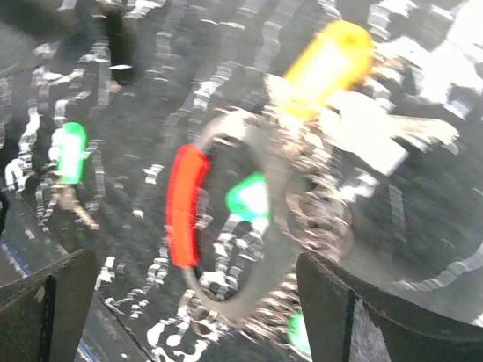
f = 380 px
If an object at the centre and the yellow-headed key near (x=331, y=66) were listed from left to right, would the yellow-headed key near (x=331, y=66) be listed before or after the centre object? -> After
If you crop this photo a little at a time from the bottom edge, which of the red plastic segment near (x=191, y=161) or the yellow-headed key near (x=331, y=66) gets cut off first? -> The red plastic segment
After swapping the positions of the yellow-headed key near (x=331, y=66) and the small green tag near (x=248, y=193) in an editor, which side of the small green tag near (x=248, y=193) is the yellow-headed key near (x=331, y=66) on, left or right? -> Left
